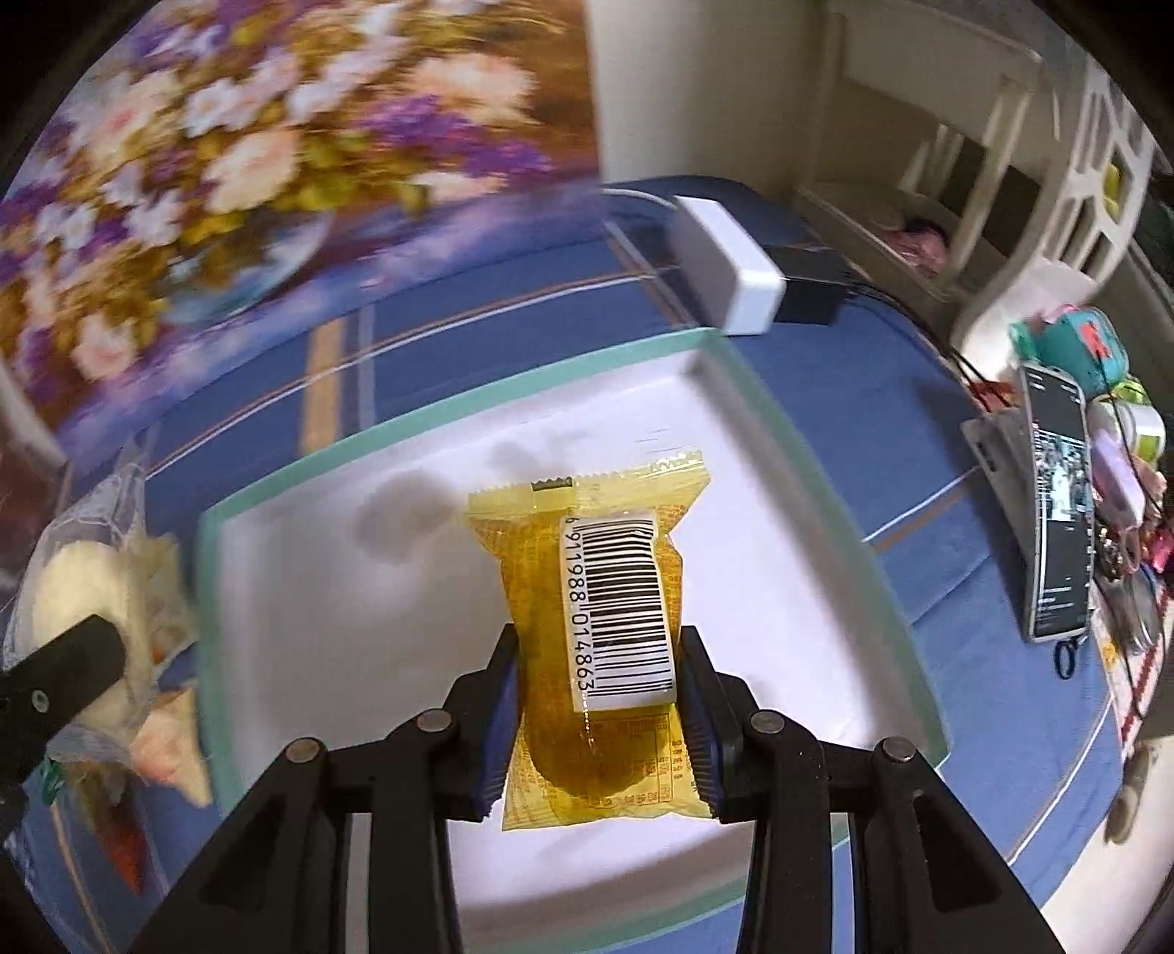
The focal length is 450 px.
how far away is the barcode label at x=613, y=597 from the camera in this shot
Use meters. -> Roughly 0.099 m.
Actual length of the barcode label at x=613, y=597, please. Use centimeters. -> It's about 4.3 cm long.
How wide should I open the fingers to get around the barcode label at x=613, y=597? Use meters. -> 0.022 m, roughly.
